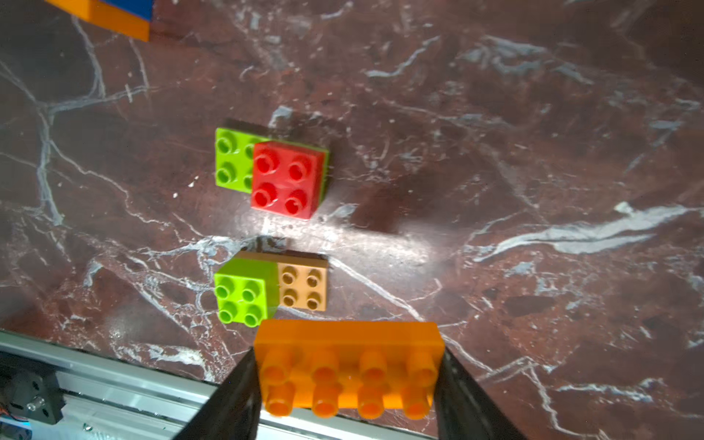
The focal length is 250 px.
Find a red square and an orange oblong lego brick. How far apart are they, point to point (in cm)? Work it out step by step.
Red square: pixel (287, 175), depth ≈ 11.8 cm
Orange oblong lego brick: pixel (328, 365), depth ≈ 8.0 cm
Difference in the image plane ≈ 6.7 cm
Depth difference = 11.8 − 8.0 = 3.8 cm
Distance = √(difference in the image plane² + depth difference²) = √(6.7² + 3.8²) = 7.7 cm
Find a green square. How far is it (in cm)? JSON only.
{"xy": [248, 278], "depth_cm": 14.5}
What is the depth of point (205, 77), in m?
0.140
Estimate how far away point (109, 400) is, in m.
0.243
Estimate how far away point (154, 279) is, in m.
0.193
